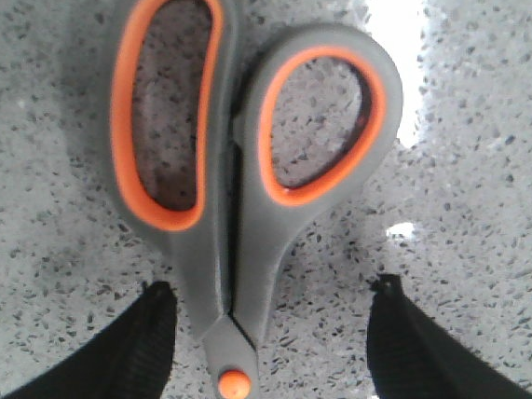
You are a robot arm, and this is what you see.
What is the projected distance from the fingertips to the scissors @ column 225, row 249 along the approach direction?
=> 20 mm.
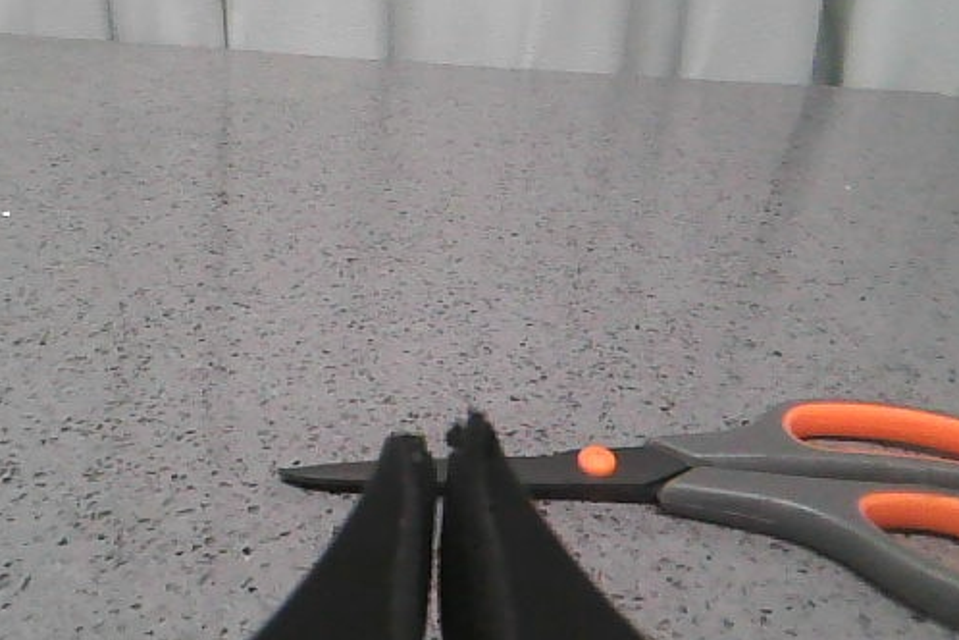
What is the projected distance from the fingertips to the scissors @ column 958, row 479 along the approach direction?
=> 113 mm.
